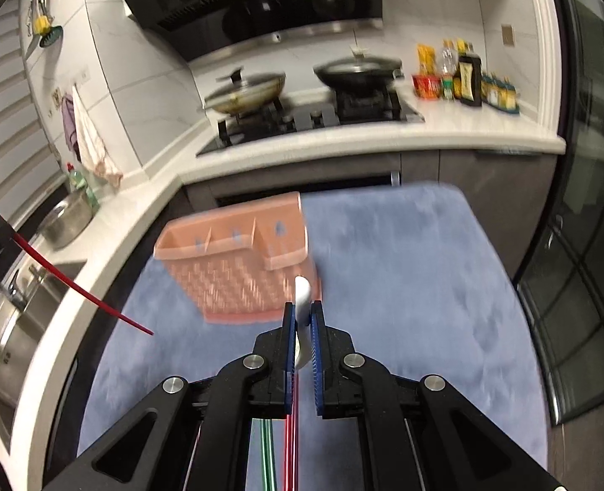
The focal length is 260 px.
The spot at 261,128 is how far from the camera? Roughly is fine.
In camera coordinates, the spot at 261,128 has a depth of 0.86 m.
Check if the spot at 412,260 is closer to camera than the spot at 465,124.
Yes
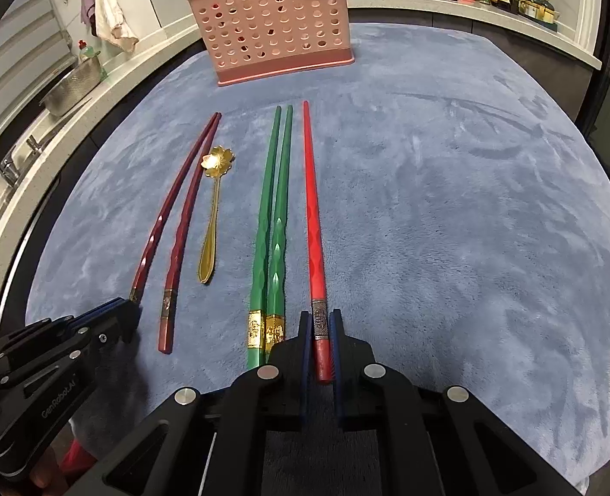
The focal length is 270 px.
The spot at 364,313 is how far from the camera? Roughly is fine.
In camera coordinates, the spot at 364,313 has a depth of 0.13 m.
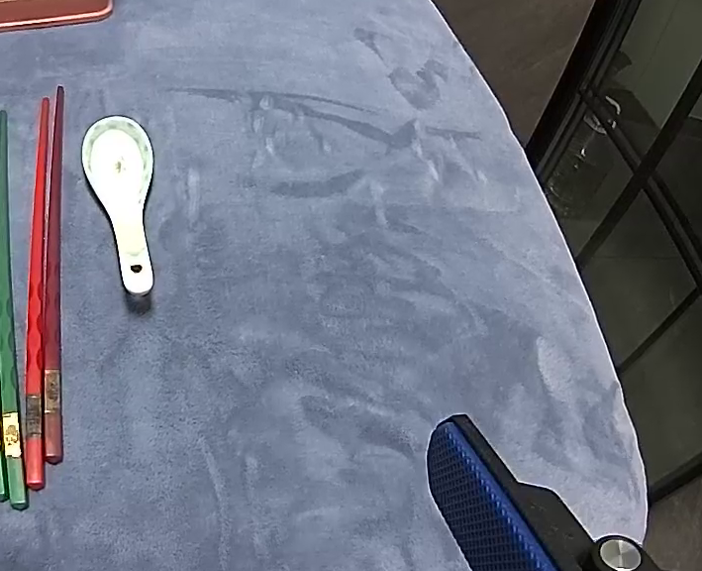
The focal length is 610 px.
The spot at 569,454 is how far from the camera? Roughly is fine.
In camera coordinates, the spot at 569,454 has a depth of 0.29 m.
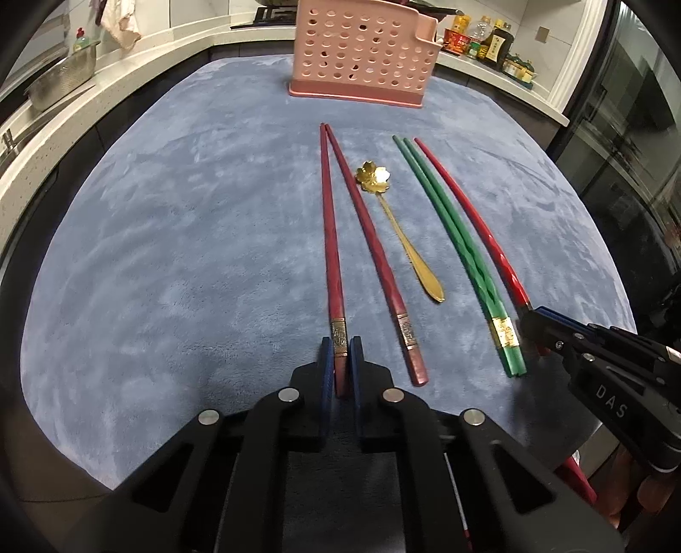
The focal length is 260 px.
The spot at 436,220 is how far from the camera? Roughly is fine.
In camera coordinates, the spot at 436,220 has a depth of 0.19 m.
